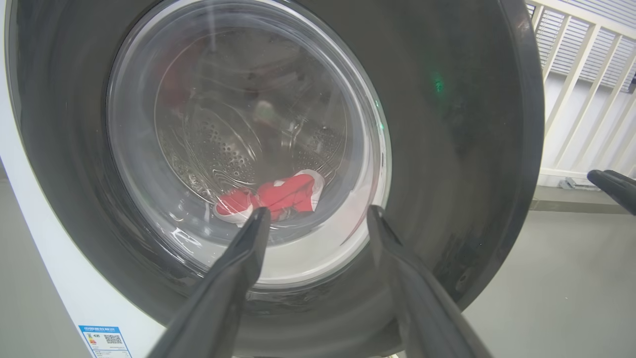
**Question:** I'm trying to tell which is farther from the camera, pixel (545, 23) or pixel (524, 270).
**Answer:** pixel (545, 23)

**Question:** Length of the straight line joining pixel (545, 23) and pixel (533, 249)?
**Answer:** 111.1 cm

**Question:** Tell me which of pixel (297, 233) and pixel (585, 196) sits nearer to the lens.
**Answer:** pixel (297, 233)

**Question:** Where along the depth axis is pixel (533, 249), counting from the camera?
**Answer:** 105.5 cm

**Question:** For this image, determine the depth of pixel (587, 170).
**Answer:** 155.5 cm

